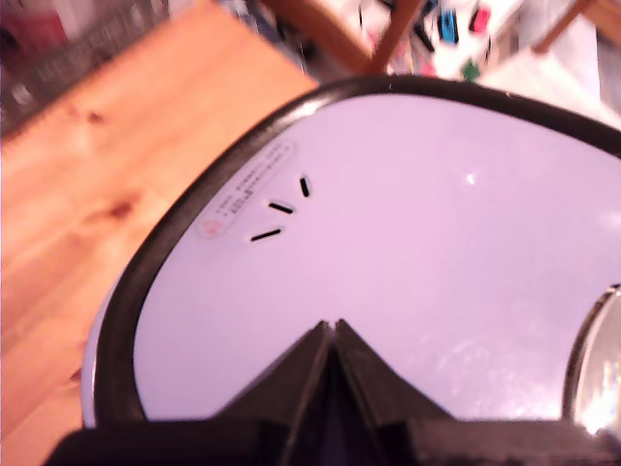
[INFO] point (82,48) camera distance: 420 millimeters
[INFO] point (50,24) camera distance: 378 millimeters
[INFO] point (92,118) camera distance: 428 millimeters
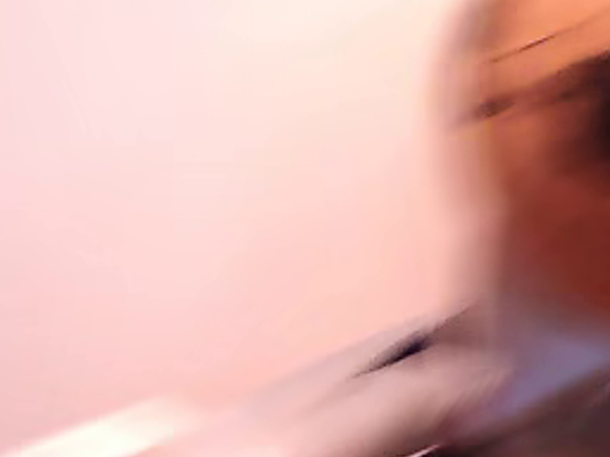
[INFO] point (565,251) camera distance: 493 millimeters
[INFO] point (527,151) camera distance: 491 millimeters
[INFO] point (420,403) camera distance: 503 millimeters
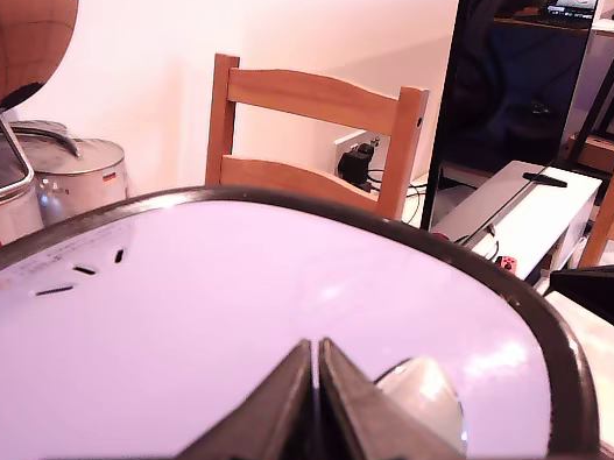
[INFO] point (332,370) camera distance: 111 millimeters
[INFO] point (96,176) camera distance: 540 millimeters
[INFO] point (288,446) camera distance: 91 millimeters
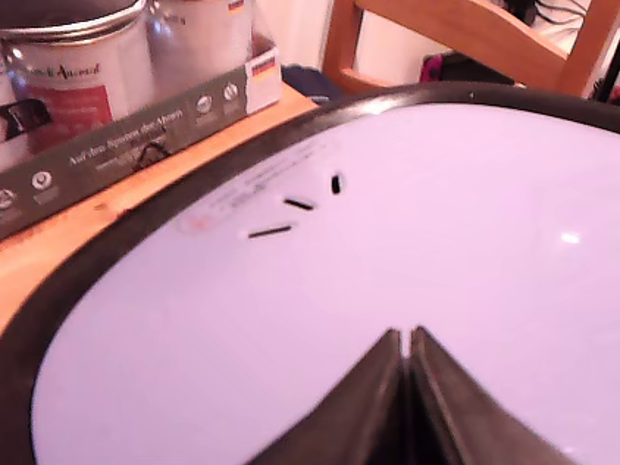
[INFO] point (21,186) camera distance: 473 millimeters
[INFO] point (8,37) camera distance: 442 millimeters
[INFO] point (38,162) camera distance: 476 millimeters
